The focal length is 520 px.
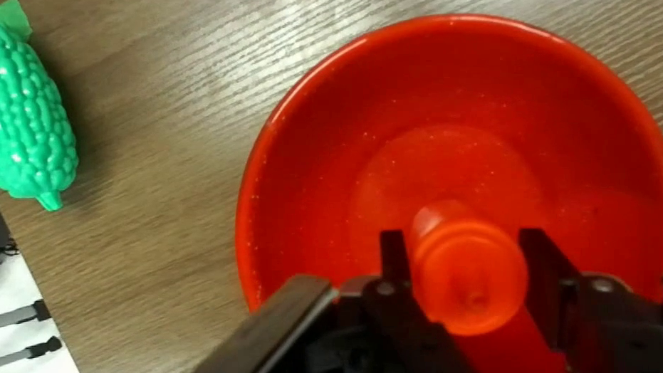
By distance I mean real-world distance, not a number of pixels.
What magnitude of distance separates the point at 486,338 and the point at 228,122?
0.597 ft

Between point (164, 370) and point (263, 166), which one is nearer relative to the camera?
point (263, 166)

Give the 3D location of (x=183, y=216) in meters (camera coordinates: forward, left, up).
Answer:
(0.258, 0.071, -0.014)

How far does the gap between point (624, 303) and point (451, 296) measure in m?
0.039

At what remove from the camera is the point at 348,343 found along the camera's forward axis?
0.353ft

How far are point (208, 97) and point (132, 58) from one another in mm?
41

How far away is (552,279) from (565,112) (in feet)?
0.283

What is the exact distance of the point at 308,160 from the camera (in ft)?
0.712

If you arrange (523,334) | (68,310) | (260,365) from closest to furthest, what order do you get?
(260,365)
(523,334)
(68,310)

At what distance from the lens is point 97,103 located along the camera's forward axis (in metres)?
0.264

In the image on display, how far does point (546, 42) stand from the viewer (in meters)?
0.172

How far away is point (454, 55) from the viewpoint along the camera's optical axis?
194 millimetres

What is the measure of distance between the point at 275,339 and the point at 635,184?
0.142 meters

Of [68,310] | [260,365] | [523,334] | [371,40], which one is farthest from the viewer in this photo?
[68,310]

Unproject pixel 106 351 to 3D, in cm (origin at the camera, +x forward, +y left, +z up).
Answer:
(26.9, 11.2, -8.3)

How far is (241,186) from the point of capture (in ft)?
0.648

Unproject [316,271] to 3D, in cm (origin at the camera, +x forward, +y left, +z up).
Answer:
(23.1, 0.6, -3.8)

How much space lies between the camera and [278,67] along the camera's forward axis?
246mm

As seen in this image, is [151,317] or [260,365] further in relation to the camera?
[151,317]

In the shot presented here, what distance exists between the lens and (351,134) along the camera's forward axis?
0.227 metres

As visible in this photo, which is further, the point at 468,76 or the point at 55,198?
the point at 55,198

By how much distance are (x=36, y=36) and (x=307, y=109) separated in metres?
0.157

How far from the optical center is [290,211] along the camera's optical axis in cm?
21.9
